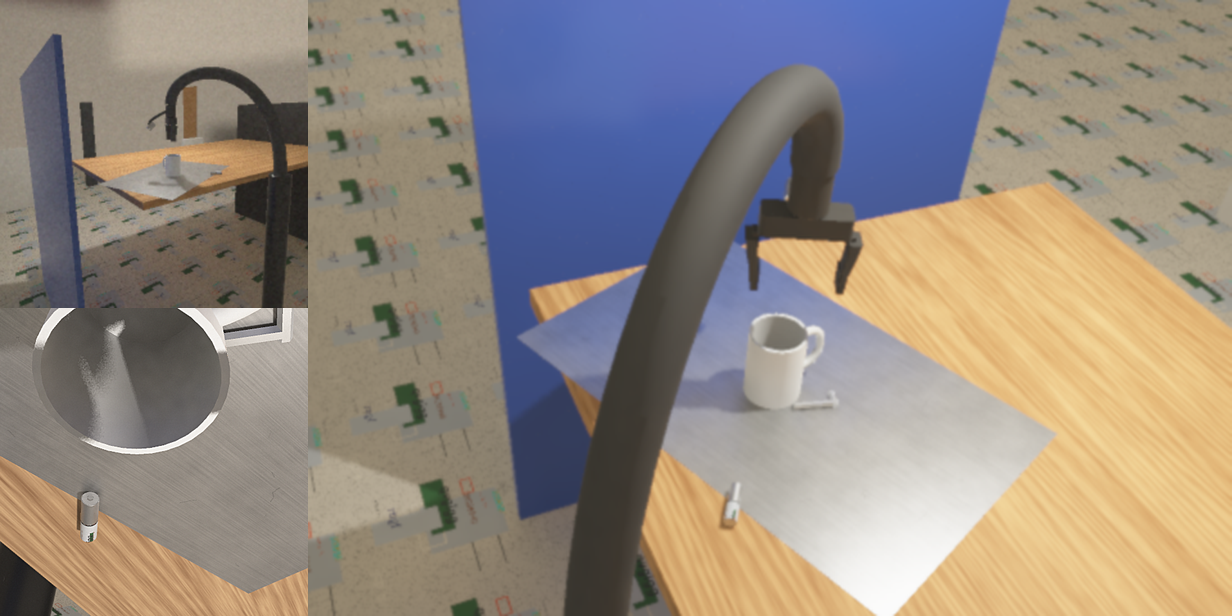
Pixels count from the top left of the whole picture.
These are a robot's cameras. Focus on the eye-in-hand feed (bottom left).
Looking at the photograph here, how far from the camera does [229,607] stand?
465mm

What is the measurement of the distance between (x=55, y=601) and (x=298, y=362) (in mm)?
2045

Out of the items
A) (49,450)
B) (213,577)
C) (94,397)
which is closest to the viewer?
(94,397)

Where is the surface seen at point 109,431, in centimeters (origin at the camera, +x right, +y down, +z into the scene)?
(-1.9, -1.3, 17.9)

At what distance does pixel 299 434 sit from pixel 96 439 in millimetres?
167

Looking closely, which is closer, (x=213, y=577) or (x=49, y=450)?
(x=49, y=450)

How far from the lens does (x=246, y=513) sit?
1.141 feet

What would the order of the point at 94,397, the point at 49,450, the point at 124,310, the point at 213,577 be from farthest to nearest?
the point at 213,577, the point at 49,450, the point at 124,310, the point at 94,397

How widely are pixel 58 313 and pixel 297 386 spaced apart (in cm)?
17.2

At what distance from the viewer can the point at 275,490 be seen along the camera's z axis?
1.071ft

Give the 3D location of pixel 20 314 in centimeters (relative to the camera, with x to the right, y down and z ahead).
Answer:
(-7.3, -8.1, 23.1)

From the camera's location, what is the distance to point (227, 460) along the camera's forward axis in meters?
0.305

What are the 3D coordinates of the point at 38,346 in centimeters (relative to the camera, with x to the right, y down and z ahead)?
(-3.9, -3.9, 14.2)

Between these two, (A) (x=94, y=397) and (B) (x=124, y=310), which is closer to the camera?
(A) (x=94, y=397)

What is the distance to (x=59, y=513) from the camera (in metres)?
0.355

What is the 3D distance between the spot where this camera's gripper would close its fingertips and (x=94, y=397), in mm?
104

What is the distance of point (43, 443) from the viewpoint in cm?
29.9

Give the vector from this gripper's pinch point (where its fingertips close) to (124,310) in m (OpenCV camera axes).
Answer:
(-0.019, -0.097, 0.123)

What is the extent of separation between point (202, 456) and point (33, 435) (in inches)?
4.73

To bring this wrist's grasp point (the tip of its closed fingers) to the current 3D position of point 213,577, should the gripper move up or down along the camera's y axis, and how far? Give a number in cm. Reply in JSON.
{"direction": "down", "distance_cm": 10.0}

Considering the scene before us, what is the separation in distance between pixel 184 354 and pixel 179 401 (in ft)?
0.120

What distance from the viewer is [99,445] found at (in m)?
0.174

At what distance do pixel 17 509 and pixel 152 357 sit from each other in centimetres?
19.6

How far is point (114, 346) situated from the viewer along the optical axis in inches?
8.91

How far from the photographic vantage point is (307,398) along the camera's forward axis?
0.265 meters
